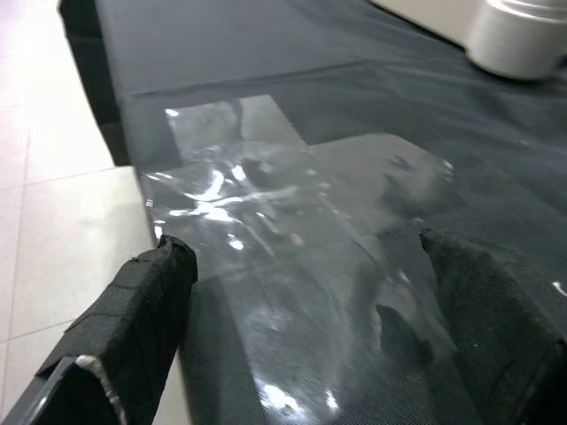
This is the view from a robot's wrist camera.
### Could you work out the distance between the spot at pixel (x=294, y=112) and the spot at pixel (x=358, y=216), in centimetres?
8.7 centimetres.

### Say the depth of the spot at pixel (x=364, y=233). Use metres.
0.138 metres.

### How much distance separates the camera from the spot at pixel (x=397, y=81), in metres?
0.233 metres.

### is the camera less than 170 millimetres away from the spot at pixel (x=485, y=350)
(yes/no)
Yes.

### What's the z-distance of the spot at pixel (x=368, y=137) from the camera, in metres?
0.187 metres.

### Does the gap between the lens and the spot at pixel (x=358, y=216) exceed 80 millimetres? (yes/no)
Yes.

